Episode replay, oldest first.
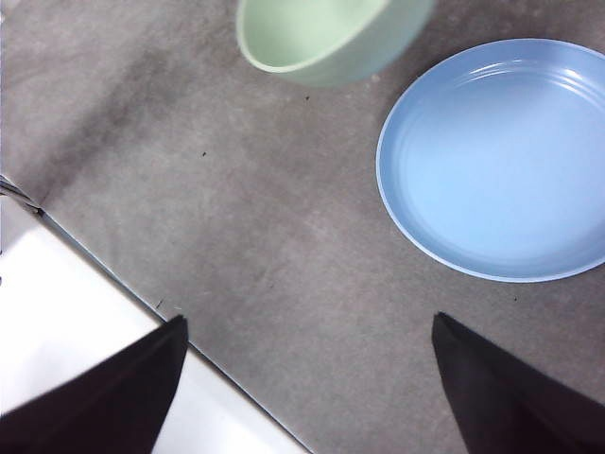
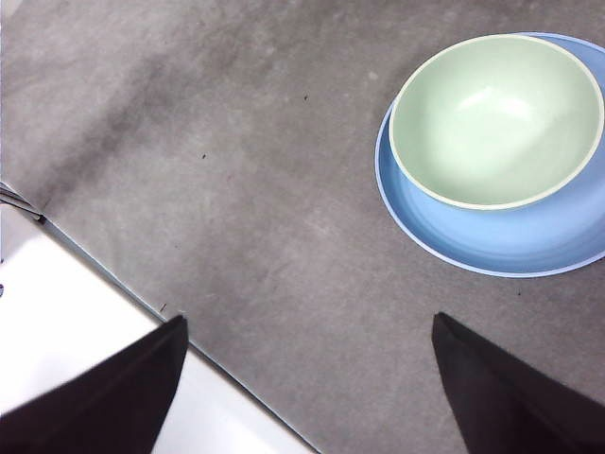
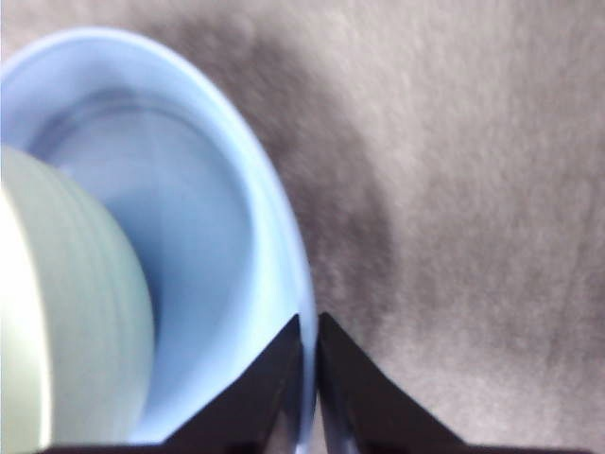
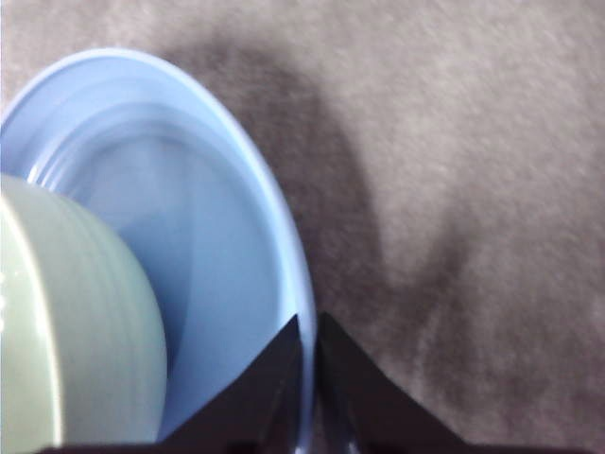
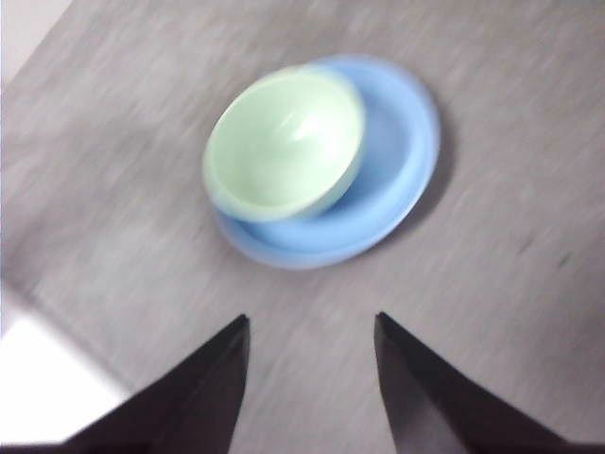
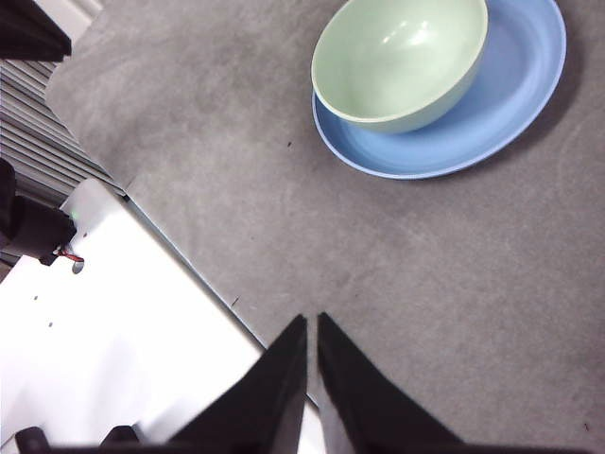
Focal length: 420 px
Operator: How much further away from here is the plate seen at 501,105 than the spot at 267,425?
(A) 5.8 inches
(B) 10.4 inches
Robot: B
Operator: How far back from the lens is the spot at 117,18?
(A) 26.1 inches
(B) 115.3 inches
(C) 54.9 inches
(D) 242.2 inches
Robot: A
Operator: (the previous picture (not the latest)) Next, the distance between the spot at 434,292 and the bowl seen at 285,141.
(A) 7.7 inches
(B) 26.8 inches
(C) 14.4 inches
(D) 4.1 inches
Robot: A
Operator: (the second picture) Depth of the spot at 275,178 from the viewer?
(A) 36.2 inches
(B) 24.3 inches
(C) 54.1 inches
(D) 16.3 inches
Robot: D
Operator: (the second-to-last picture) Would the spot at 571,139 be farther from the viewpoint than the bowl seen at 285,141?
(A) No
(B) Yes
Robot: A
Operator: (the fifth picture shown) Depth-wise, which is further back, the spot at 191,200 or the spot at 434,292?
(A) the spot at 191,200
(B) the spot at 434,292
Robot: A
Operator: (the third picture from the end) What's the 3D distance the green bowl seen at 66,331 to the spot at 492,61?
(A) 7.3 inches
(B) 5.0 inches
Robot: B
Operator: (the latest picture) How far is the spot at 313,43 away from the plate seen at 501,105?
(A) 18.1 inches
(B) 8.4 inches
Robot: B
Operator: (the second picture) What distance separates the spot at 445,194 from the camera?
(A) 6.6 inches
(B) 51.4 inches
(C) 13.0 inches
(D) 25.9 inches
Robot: C
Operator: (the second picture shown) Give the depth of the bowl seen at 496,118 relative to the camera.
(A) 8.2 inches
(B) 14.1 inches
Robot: B
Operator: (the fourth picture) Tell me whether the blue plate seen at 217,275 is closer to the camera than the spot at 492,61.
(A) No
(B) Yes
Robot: A
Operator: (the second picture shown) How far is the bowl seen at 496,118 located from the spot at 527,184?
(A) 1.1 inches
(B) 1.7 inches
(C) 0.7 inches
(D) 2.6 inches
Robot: D
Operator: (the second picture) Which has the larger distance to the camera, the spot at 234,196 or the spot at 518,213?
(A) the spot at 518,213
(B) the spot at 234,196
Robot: B
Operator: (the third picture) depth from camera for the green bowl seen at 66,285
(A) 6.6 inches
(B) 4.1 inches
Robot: B
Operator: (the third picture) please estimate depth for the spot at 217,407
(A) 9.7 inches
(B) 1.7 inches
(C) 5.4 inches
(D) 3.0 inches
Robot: D
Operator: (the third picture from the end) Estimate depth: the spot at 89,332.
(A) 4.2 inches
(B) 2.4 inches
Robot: A
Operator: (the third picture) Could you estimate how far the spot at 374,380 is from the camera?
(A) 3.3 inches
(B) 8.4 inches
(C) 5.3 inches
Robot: A
